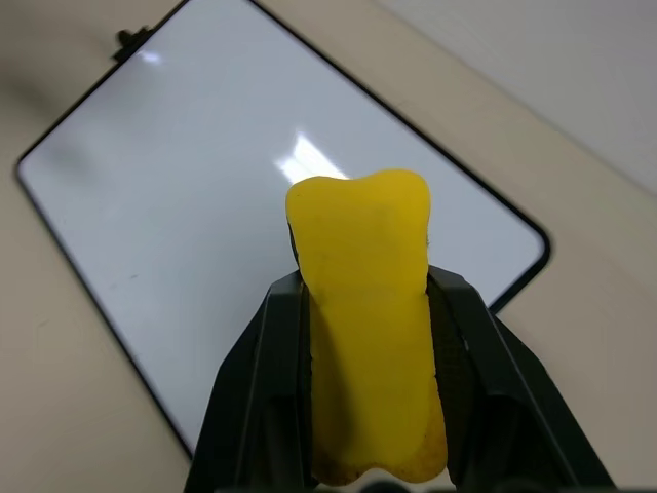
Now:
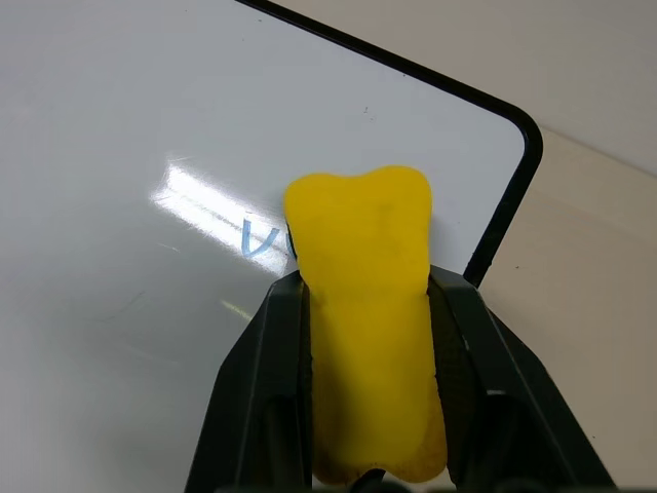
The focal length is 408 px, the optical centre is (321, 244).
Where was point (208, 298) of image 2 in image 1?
hidden
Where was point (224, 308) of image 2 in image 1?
hidden
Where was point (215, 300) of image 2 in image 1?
hidden
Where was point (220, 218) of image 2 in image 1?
hidden
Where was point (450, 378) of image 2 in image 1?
on the gripper
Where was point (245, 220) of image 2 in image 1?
hidden
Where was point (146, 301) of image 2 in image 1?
hidden
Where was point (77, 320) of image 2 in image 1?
[263, 262]
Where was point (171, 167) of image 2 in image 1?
hidden
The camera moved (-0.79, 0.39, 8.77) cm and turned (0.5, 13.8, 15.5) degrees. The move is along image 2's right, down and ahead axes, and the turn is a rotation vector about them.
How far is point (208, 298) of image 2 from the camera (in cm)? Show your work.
In image 1: hidden, so can't triangulate
Estimated depth ≈ 11.3 cm
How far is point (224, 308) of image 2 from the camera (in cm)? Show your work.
In image 1: hidden, so can't triangulate
Estimated depth ≈ 11.3 cm
